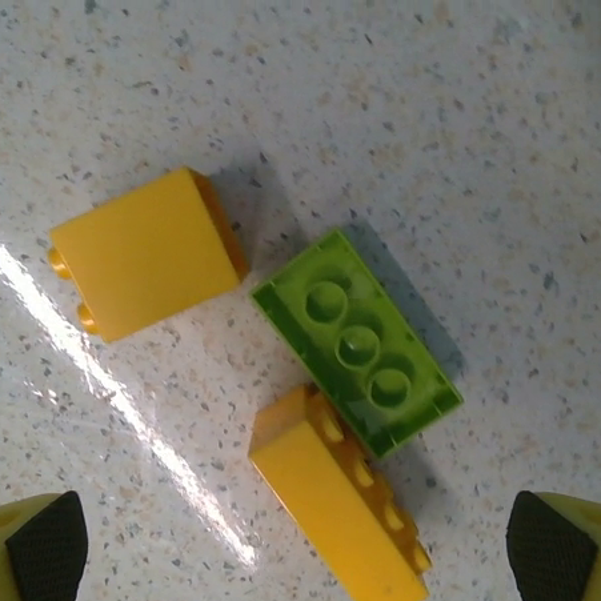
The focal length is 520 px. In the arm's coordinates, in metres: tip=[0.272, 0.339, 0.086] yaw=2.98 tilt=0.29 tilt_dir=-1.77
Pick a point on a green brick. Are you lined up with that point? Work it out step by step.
Green brick: pixel (327, 303)
Spot straight below the gripper: (293, 430)
Error right in the picture ≈ 0.010 m
Error up in the picture ≈ 0.030 m
Picture right, in the arm's axes = (cos(yaw), sin(yaw)) = (cos(2.98), sin(2.98)) = (-0.987, 0.161)
Picture up, in the arm's axes = (-sin(yaw), cos(yaw)) = (-0.161, -0.987)
Move = error right × picture right + error up × picture up = 0.010 × (-0.987, 0.161) + 0.030 × (-0.161, -0.987) = (-0.015, -0.028) m
New position = tip + move = (0.272, 0.339) + (-0.015, -0.028) = (0.257, 0.311) m
Length of the move = √((-0.015)² + (-0.028)²) = 0.032 m
Lined up (within 0.02 m)? 0.032 ≥ 0.02, so no
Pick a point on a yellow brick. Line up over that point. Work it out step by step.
Yellow brick: pixel (311, 463)
Spot straight below the gripper: (293, 430)
Error right in the picture ≈ 0.005 m
Error up in the picture ≈ -0.009 m
Picture right, in the arm's axes = (cos(yaw), sin(yaw)) = (cos(2.98), sin(2.98)) = (-0.987, 0.161)
Picture up, in the arm's axes = (-sin(yaw), cos(yaw)) = (-0.161, -0.987)
Move = error right × picture right + error up × picture up = 0.005 × (-0.987, 0.161) + (-0.009) × (-0.161, -0.987) = (-0.003, 0.010) m
New position = tip + move = (0.272, 0.339) + (-0.003, 0.010) = (0.269, 0.349) m
Length of the move = √((-0.003)² + 0.010²) = 0.010 m
Lined up before the move (within 0.02 m)? 0.010 < 0.02, so yes
